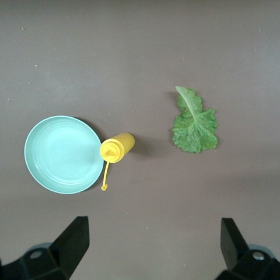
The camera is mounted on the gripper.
Would a move to the left bring the gripper in line with the green lettuce leaf seen at <194, 124>? Write 1 for yes and 0 for no.
Answer: 0
With depth held fixed, what translation aligns the gripper with the yellow mustard bottle seen at <118, 147>, in mm? Tell me briefly.
Answer: The move is 87 mm to the left and 17 mm up.
If I'm looking through this camera, how far away is the yellow mustard bottle seen at <118, 147>, in mm? Tell me briefly.
Answer: About 423 mm from the camera.
